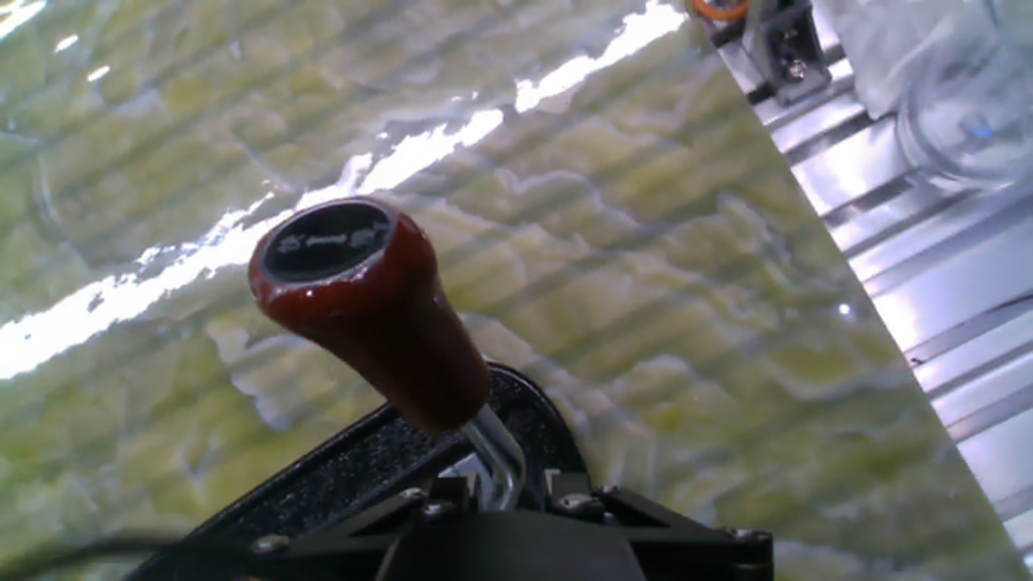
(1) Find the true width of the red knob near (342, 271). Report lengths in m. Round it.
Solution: 0.04 metres
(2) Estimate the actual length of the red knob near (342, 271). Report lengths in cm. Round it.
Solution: 8 centimetres
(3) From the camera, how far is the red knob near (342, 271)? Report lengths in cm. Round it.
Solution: 18 centimetres
